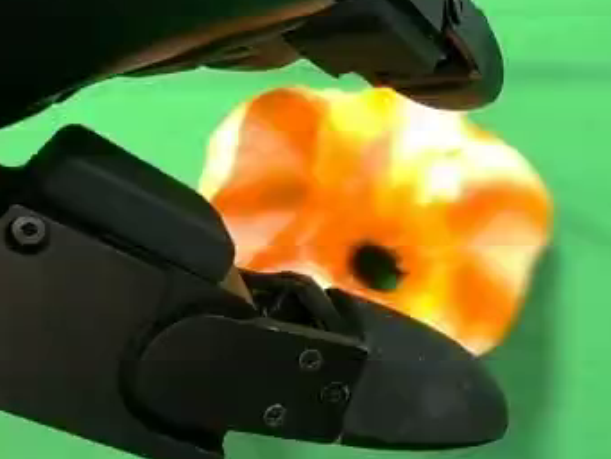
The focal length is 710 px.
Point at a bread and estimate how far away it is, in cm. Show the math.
Pixel: (378, 214)
Edges: (210, 139), (538, 258)
Size in the image = sqrt((538 - 210)^2 + (258 - 139)^2) = 349 px
True size ≈ 10.4 cm
Distance = focal length * true size / size in the image = 710 * 10.4 / 349 = 21.2 cm
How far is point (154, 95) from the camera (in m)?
0.354
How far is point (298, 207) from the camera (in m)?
0.196
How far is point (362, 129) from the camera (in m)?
0.208
